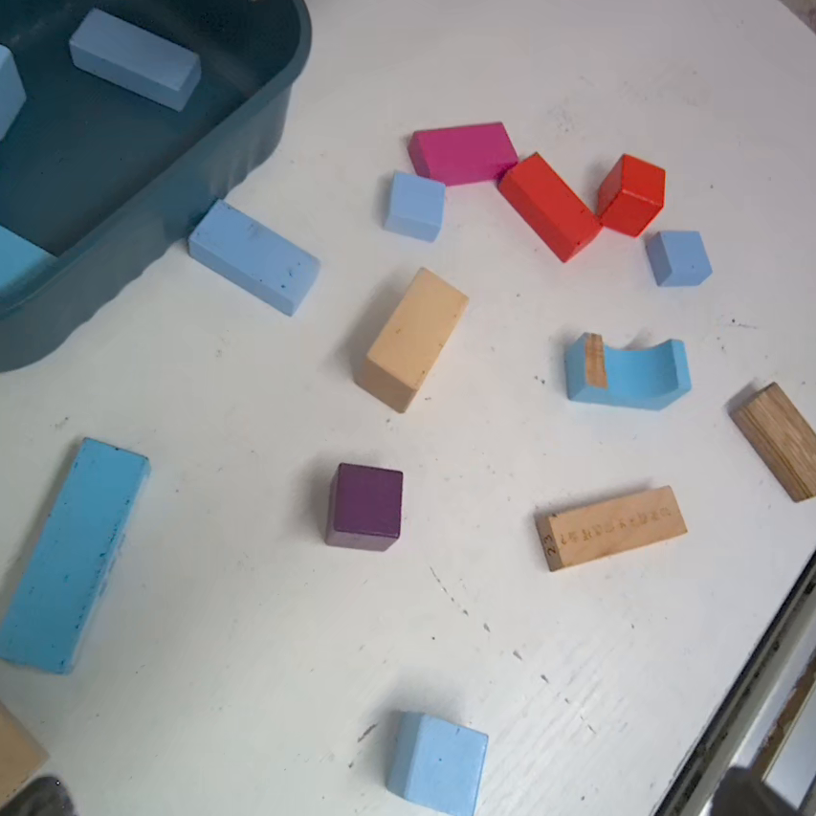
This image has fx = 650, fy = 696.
Question: distance camera the white table near (246, 631)
I need it in centimetres. Round it. Number only.
Answer: 28

Question: How wide does the long plank near (71, 555) measure? I need it in centimetres. Round it. Number only.
Answer: 3

